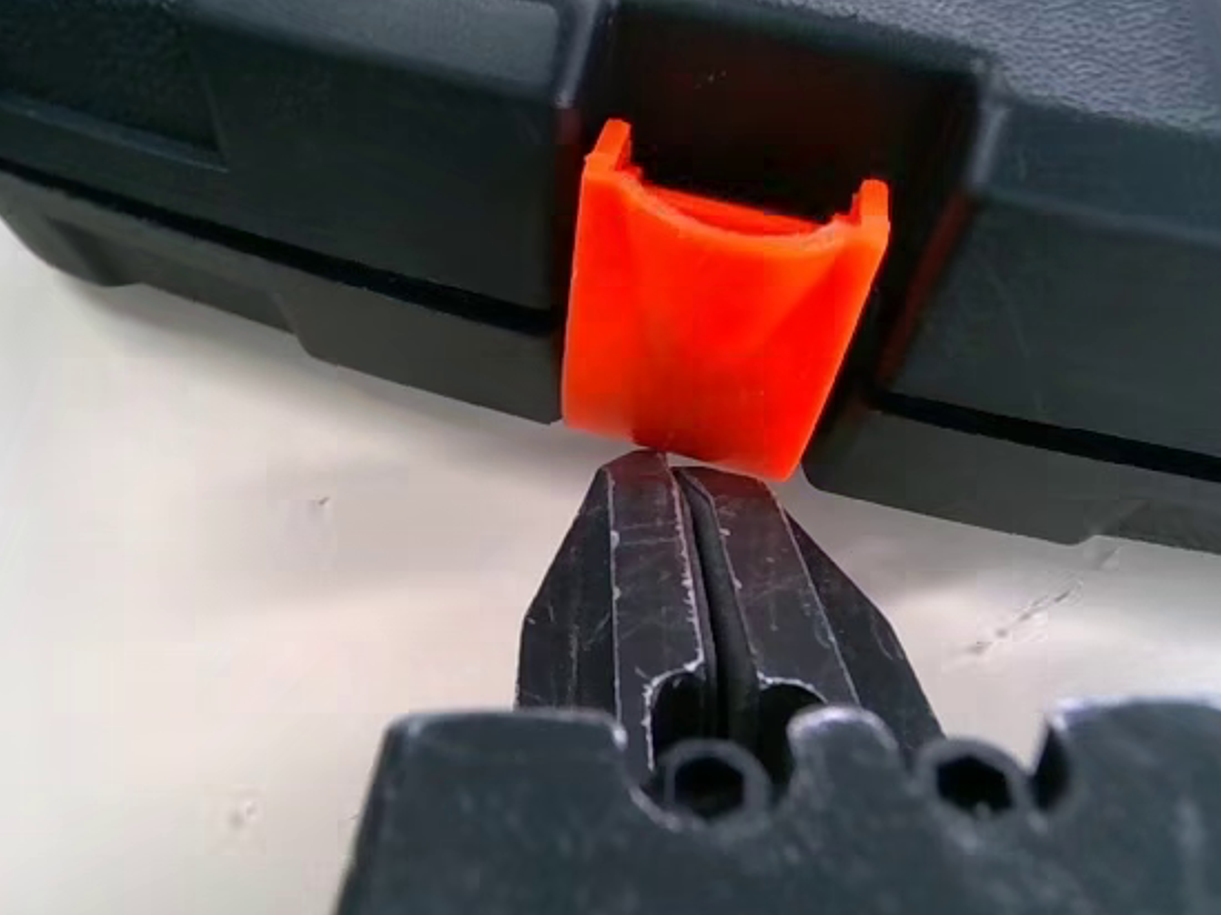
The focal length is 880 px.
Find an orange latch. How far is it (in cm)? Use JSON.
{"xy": [720, 323], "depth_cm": 7.4}
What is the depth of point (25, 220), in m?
0.117
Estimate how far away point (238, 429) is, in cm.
12.6
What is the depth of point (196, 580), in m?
0.115
